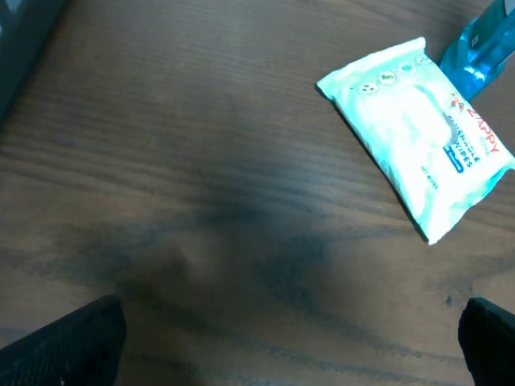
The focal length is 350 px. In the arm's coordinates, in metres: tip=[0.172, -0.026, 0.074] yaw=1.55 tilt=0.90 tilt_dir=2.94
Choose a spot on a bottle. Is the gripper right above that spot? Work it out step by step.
Bottle: at (513, 19)
Where the gripper would land: (247, 332)
Error right in the picture ≈ 0.145 m
Error up in the picture ≈ 0.180 m
Picture right, in the arm's axes = (cos(yaw), sin(yaw)) = (cos(1.55), sin(1.55)) = (0.021, 1.000)
Picture up, in the arm's axes = (-sin(yaw), cos(yaw)) = (-1.000, 0.021)
Move = error right · picture right + error up · picture up = 0.145 · (0.021, 1.000) + 0.180 · (-1.000, 0.021) = (-0.177, 0.149) m
Target = tip + move = (0.172, -0.026) + (-0.177, 0.149) = (-0.005, 0.123) m
Length of the move = √((-0.177)² + 0.149²) = 0.231 m
Lined up (within 0.02 m)? 0.231 ≥ 0.02, so no
